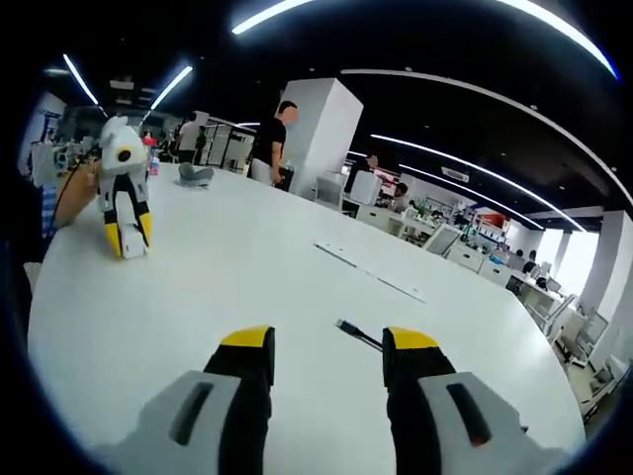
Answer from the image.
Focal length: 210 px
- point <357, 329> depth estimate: 23.9 cm
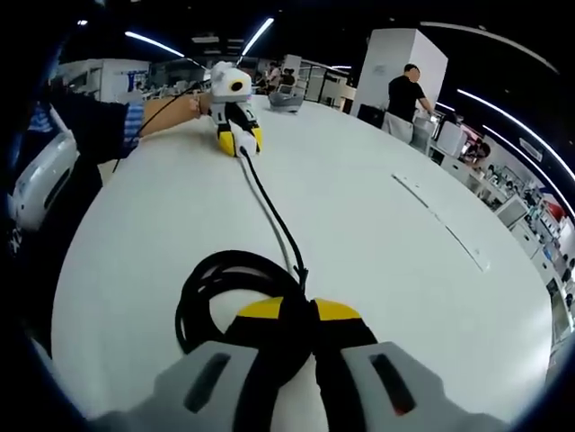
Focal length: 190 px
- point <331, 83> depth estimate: 516.9 cm
